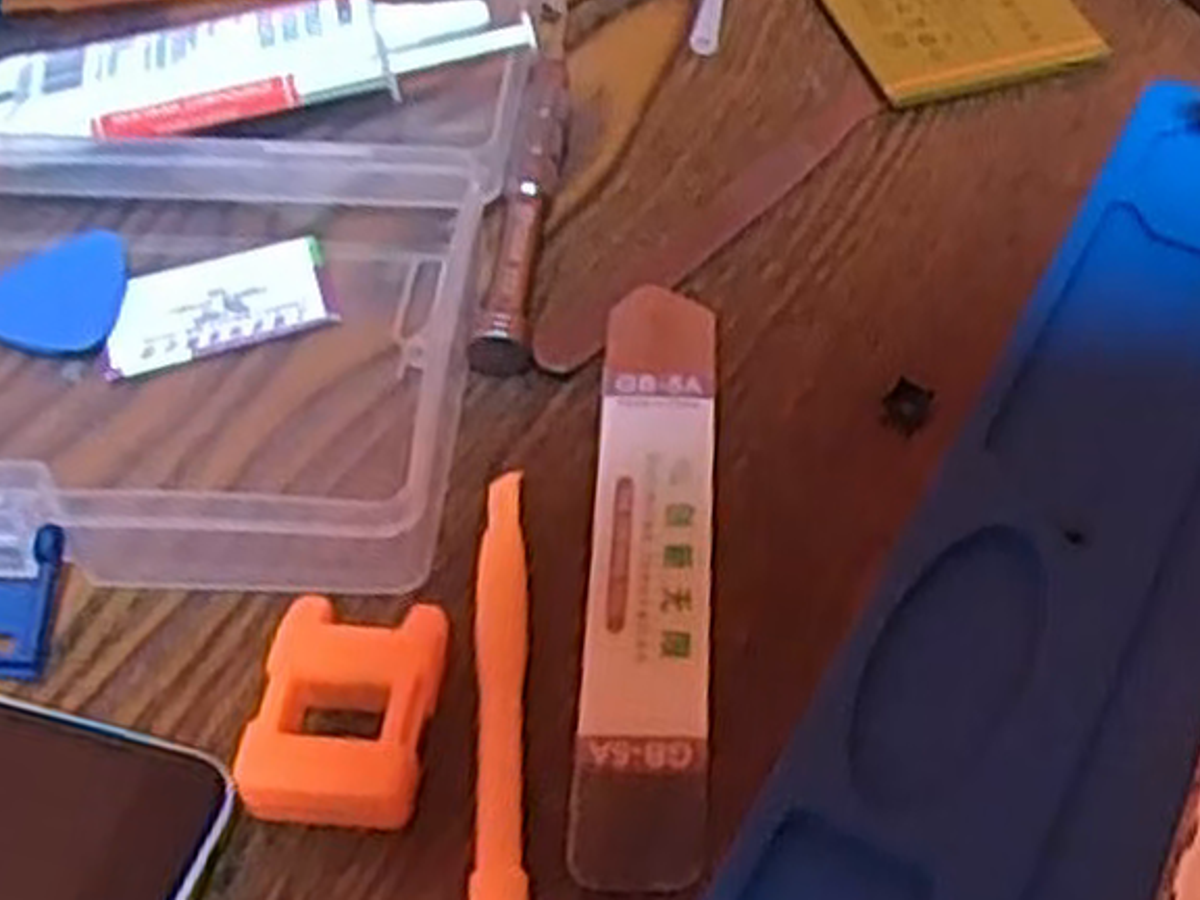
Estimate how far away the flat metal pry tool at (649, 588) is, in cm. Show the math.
Edges: (653, 286), (634, 894)
True span parallel to the image plane: about 10.4 cm
Apparent span = sqrt((653 - 634)^2 + (894 - 286)^2) = 608 px
Focal length: about 1620 px
Distance from the camera = focal length * true span / apparent span = 1620 * 10.4 / 608 = 27.7 cm
